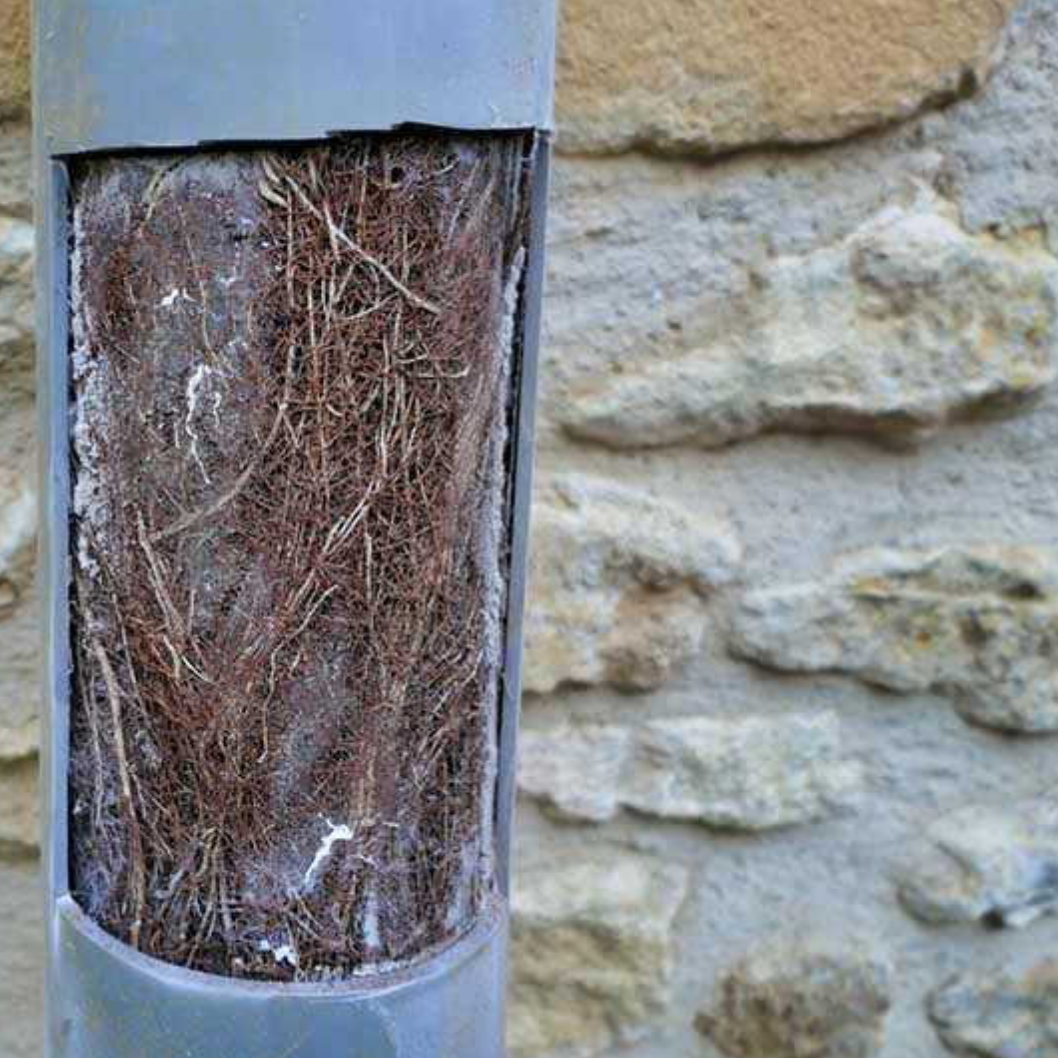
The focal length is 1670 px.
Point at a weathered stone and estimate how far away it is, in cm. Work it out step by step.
Pixel: (843, 344)
Edges: (559, 420), (1051, 284)
Span in the image = √((1051 − 559)² + (420 − 284)²) = 510 px
Physical span ≈ 12.5 cm
Depth = focal length × physical span / span in the image = 1670 × 12.5 / 510 = 40.9 cm
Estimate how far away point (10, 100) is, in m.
0.38
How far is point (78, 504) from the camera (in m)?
0.32
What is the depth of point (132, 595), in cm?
31.2
